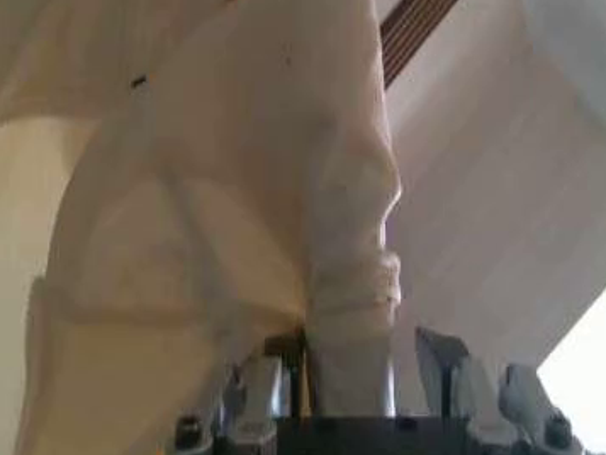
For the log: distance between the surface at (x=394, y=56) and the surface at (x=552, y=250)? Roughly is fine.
They're about 138 centimeters apart.

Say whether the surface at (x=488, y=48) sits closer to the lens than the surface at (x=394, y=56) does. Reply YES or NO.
NO

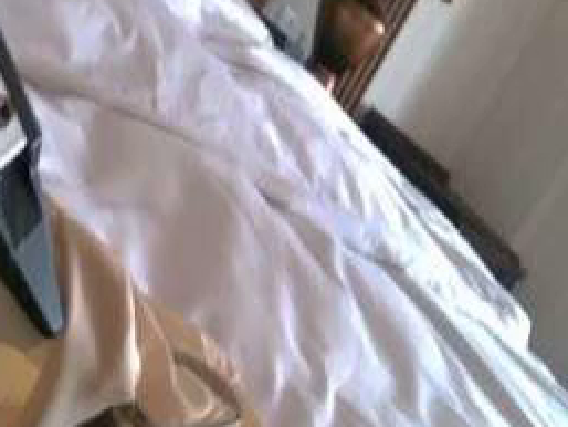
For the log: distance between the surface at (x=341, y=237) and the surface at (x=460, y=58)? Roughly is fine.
They're about 242 centimeters apart.

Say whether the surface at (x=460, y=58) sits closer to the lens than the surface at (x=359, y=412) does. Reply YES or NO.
NO

